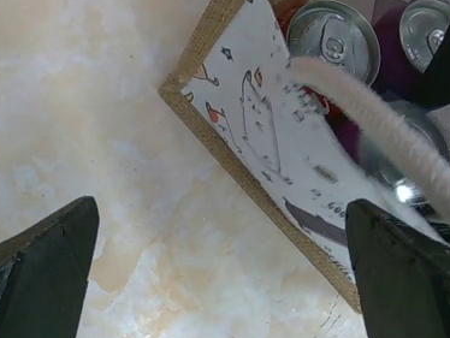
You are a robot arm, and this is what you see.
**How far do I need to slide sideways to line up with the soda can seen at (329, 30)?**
Right: 5.4 cm

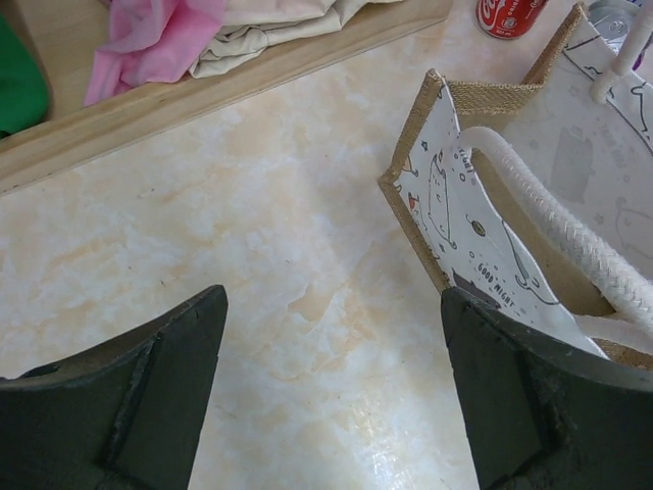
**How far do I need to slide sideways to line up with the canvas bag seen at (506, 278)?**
Right: 10.1 cm

